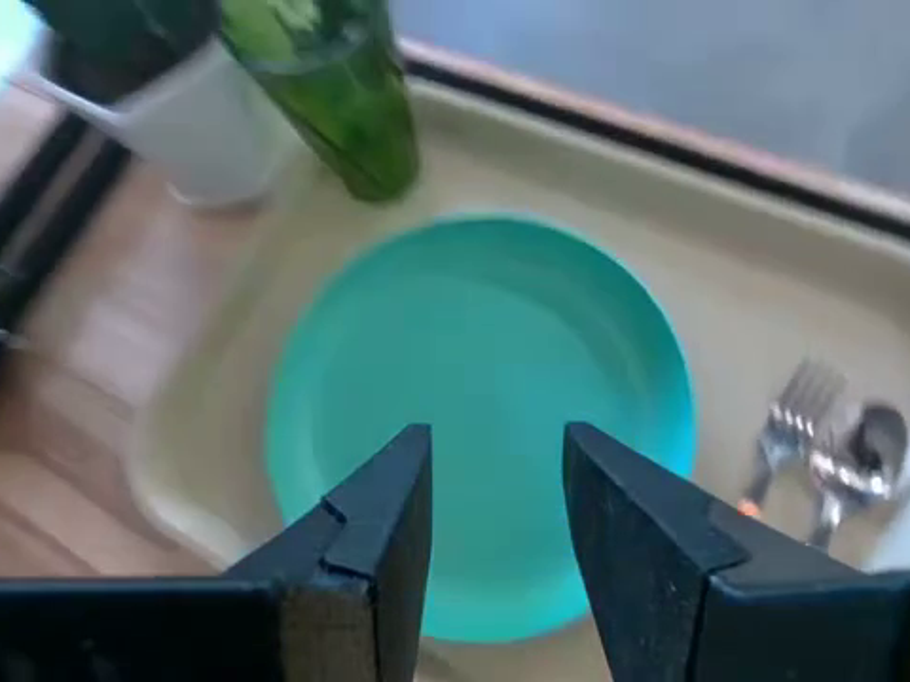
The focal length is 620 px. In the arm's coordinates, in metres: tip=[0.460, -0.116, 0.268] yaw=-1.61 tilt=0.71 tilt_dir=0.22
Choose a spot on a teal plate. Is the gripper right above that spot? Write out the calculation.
Teal plate: at (480, 387)
Spot straight below the gripper: (563, 518)
Gap right in the image ≈ -0.047 m
Gap up in the image ≈ 0.081 m
Image right, in the arm's axes = (cos(yaw), sin(yaw)) = (cos(-1.61), sin(-1.61)) = (-0.039, -0.999)
Image up, in the arm's axes = (-sin(yaw), cos(yaw)) = (0.999, -0.039)
Move = gap right × image right + gap up × image up = -0.047 × (-0.039, -0.999) + 0.081 × (0.999, -0.039) = (0.083, 0.044) m
New position = tip + move = (0.460, -0.116) + (0.083, 0.044) = (0.543, -0.072) m
Length of the move = √(0.083² + 0.044²) = 0.094 m
Lined up (within 0.02 m)? 0.094 ≥ 0.02, so no
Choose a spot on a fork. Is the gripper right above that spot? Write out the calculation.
Fork: at (785, 427)
Spot straight below the gripper: (563, 518)
Gap right in the image ≈ 0.130 m
Gap up in the image ≈ 0.050 m
Image right, in the arm's axes = (cos(yaw), sin(yaw)) = (cos(-1.61), sin(-1.61)) = (-0.039, -0.999)
Image up, in the arm's axes = (-sin(yaw), cos(yaw)) = (0.999, -0.039)
Move = gap right × image right + gap up × image up = 0.130 × (-0.039, -0.999) + 0.050 × (0.999, -0.039) = (0.045, -0.132) m
New position = tip + move = (0.460, -0.116) + (0.045, -0.132) = (0.505, -0.248) m
Length of the move = √(0.045² + (-0.132)²) = 0.139 m
Lined up (within 0.02 m)? 0.139 ≥ 0.02, so no
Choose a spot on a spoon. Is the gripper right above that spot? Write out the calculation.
Spoon: at (865, 451)
Spot straight below the gripper: (563, 518)
Gap right in the image ≈ 0.161 m
Gap up in the image ≈ 0.031 m
Image right, in the arm's axes = (cos(yaw), sin(yaw)) = (cos(-1.61), sin(-1.61)) = (-0.039, -0.999)
Image up, in the arm's axes = (-sin(yaw), cos(yaw)) = (0.999, -0.039)
Move = gap right × image right + gap up × image up = 0.161 × (-0.039, -0.999) + 0.031 × (0.999, -0.039) = (0.025, -0.162) m
New position = tip + move = (0.460, -0.116) + (0.025, -0.162) = (0.485, -0.278) m
Length of the move = √(0.025² + (-0.162)²) = 0.164 m
Lined up (within 0.02 m)? 0.164 ≥ 0.02, so no
